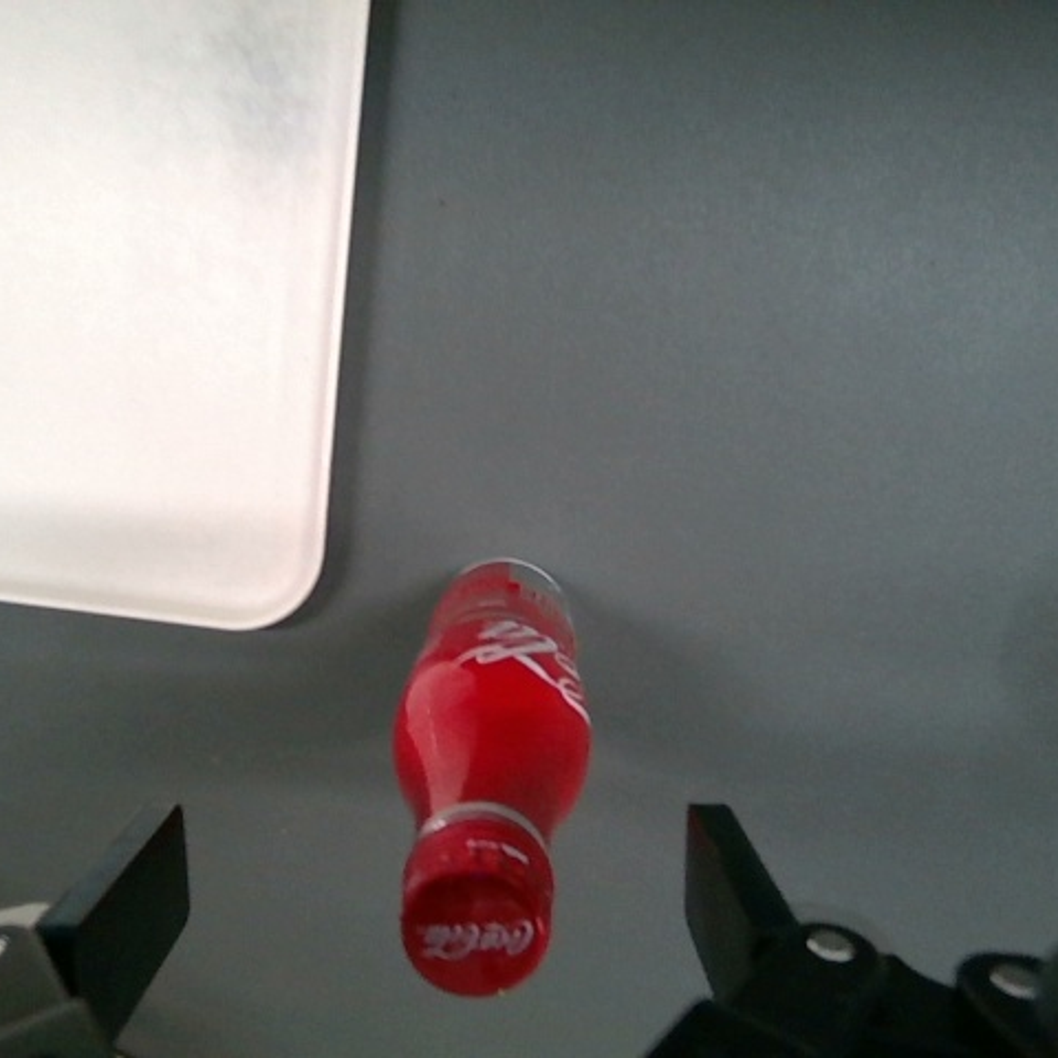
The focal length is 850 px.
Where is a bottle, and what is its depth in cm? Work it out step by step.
Location: (492, 739)
Opposite edges: (400, 778), (585, 778)
Size in pixels = 585 - 400 = 185 px
Actual size ≈ 4.6 cm
Distance = focal length · actual size / size in pixels = 850 · 4.6 / 185 = 21.1 cm
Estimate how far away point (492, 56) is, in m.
0.293
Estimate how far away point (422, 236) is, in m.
0.304
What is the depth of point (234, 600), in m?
0.329
